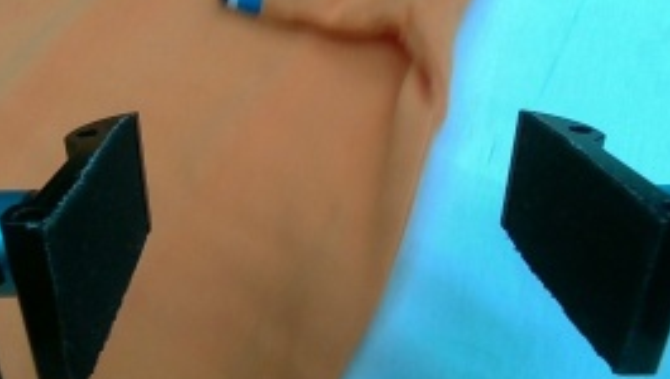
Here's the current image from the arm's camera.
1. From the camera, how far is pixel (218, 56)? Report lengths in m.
0.176 meters.
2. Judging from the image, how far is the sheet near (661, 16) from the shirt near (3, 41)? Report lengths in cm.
22.0 centimeters.
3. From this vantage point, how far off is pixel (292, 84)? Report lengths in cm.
16.7 centimeters.
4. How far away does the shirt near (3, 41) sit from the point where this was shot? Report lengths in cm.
19.0 centimeters.
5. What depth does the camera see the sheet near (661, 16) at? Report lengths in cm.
17.2 centimeters.
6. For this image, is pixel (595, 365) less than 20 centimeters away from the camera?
Yes.
